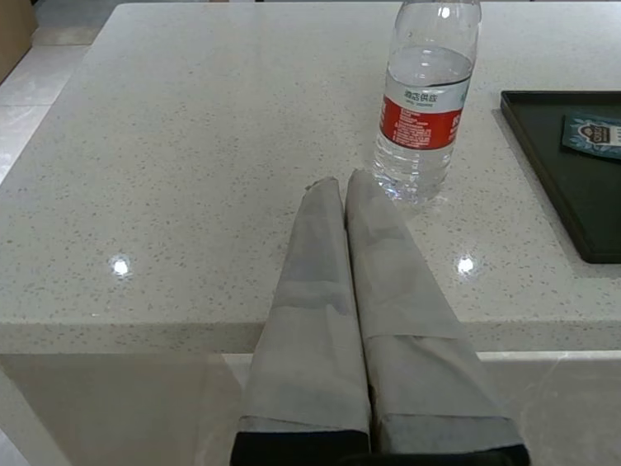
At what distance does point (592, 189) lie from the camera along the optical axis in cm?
48.2

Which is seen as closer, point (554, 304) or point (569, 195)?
point (554, 304)

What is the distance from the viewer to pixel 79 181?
1.586ft

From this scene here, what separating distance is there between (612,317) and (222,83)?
45.1 centimetres

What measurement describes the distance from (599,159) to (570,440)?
871mm

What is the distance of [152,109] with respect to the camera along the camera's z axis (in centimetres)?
57.2

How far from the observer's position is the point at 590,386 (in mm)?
1241

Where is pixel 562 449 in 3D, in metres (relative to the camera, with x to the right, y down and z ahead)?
(0.532, 0.457, 1.148)

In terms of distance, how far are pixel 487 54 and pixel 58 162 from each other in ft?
1.688

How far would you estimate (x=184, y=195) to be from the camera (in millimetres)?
471

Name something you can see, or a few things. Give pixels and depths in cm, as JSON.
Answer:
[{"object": "bottle", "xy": [427, 71], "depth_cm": 38.6}]

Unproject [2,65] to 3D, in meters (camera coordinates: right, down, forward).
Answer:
(-1.272, -0.691, 2.151)

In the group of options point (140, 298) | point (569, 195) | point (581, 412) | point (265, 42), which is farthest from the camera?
point (581, 412)

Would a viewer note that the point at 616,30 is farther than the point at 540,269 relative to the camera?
Yes

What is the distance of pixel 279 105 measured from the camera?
0.580 metres

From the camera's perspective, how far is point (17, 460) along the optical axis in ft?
3.613

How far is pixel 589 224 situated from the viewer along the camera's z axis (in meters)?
0.448

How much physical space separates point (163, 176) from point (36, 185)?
11.5 centimetres
